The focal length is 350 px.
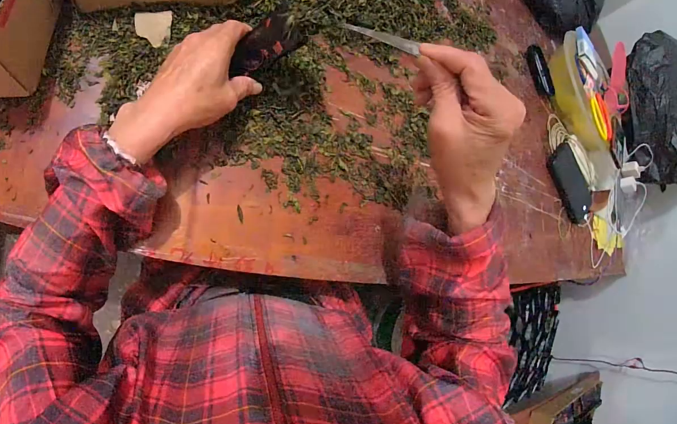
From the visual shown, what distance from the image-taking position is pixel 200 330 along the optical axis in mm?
331

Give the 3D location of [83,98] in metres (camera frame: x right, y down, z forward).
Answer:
(-0.277, -0.121, 0.292)

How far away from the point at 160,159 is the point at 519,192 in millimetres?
546

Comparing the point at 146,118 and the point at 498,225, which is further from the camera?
the point at 498,225

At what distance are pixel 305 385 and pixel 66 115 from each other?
0.368 metres

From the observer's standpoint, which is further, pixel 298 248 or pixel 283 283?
pixel 283 283

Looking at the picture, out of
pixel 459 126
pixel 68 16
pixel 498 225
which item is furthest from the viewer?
pixel 498 225

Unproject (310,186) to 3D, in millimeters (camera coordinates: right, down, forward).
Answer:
(-32, -29, 397)

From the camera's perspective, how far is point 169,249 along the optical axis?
32.8 cm

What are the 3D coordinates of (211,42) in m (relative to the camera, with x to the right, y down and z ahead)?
(-0.107, -0.148, 0.263)

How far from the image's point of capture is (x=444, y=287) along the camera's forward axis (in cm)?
32.6

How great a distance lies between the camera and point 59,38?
0.889 ft

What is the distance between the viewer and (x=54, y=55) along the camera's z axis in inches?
10.65

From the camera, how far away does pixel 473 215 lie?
11.03 inches

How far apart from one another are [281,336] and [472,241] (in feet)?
0.653

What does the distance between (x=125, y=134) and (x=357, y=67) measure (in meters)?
0.311

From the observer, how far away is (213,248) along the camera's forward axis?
348 millimetres

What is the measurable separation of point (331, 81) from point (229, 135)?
5.96 inches

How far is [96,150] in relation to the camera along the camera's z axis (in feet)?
0.714

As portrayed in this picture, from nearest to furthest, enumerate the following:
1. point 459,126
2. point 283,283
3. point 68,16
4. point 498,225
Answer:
point 459,126 < point 68,16 < point 283,283 < point 498,225

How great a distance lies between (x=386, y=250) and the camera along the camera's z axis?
43.1 centimetres

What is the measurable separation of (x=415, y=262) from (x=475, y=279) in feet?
0.227
